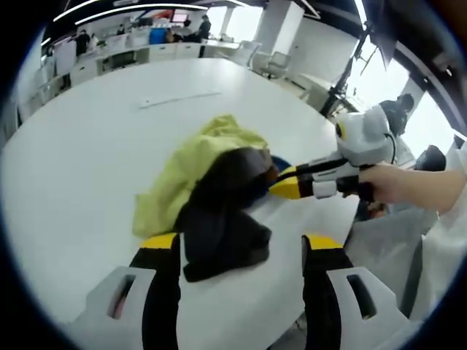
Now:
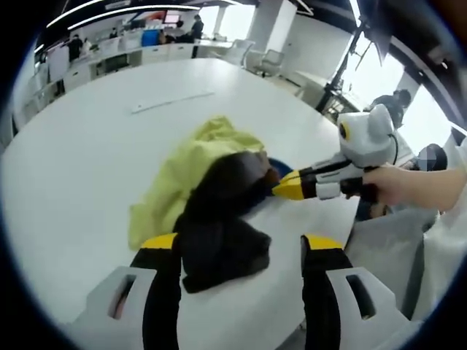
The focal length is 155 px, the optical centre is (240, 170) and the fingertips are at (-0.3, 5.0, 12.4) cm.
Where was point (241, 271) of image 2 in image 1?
[242, 262]
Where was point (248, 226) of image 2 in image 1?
[250, 219]
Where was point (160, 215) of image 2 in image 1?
[166, 203]
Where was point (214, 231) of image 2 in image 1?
[216, 223]
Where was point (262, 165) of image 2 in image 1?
[265, 162]
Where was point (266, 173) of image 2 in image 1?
[268, 170]
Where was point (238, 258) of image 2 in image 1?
[238, 249]
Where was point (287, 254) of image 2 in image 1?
[287, 249]
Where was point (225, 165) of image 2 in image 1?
[229, 160]
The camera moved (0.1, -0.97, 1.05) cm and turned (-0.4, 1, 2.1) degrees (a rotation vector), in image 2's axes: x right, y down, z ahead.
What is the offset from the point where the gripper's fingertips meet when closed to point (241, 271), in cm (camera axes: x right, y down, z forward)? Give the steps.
In image 1: (242, 262)
Lens distortion: too large to triangulate
Depth by eye: about 16.3 cm
Right of the camera: about 0.2 cm
Down from the camera: about 12.6 cm
From the fingertips = (right, down, depth) - fingertips = (0.2, 12.6, 16.3) - (-0.3, 5.0, 12.4) = (0.5, 7.6, 3.9) cm
Between the fingers? no
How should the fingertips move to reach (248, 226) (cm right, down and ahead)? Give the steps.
In image 1: (250, 219)
Lens distortion: small
Without the rotation = (250, 219) rotated by (0.4, -1, -2.1) degrees = (249, 217)
Shift in y = 217 - 226 = -9 px, too small to triangulate
Depth by eye: about 20.2 cm
Right of the camera: about 1.1 cm
Down from the camera: about 7.6 cm
From the fingertips = (right, down, depth) - fingertips = (1.1, 7.6, 20.2) - (-0.3, 5.0, 12.4) = (1.4, 2.6, 7.8) cm
Between the fingers? no
